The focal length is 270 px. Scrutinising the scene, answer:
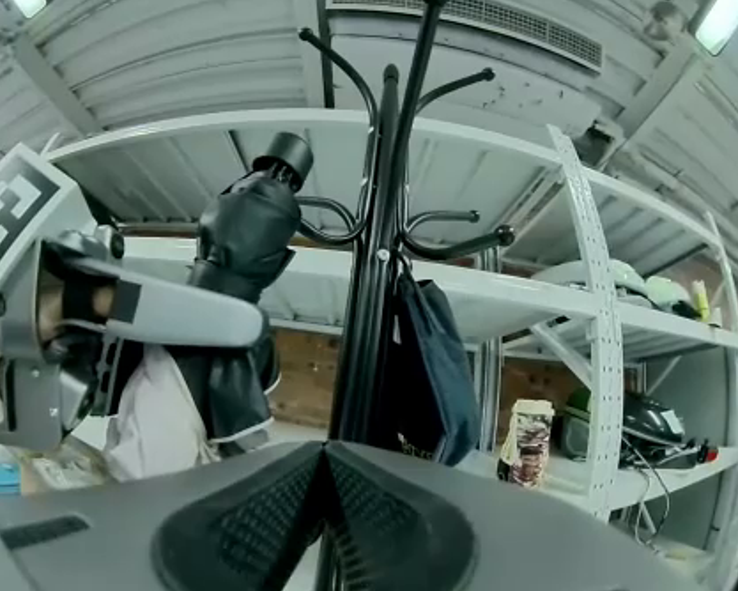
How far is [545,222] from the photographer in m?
0.934

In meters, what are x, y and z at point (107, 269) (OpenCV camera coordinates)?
(-0.117, -0.014, 0.087)

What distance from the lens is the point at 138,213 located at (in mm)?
1053

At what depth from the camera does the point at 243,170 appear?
0.821 metres

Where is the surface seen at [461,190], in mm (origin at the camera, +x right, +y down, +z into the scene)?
(310, -351, 861)

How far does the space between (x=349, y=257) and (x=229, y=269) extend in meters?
0.357

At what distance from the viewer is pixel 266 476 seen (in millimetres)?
70

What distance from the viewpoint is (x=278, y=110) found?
61.9cm

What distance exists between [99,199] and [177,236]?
45.7 cm

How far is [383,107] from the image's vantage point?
1.166 ft

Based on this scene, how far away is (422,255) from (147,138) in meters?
0.925

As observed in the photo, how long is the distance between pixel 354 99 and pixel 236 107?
942 millimetres

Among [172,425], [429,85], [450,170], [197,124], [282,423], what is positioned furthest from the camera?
[429,85]

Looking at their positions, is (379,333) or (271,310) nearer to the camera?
(379,333)

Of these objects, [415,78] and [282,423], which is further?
[282,423]

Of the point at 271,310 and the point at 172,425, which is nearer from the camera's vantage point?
the point at 172,425

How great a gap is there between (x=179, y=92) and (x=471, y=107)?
6.166 feet

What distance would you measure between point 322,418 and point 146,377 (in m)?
0.986

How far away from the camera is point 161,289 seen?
0.099 meters

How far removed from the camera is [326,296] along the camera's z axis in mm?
715

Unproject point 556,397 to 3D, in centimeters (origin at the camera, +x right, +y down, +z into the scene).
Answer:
(88.3, 45.2, 108.3)

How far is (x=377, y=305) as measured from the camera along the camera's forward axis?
0.808 feet

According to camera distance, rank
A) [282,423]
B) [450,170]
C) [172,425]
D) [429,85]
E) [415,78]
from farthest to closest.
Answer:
[429,85] > [282,423] > [450,170] > [415,78] > [172,425]
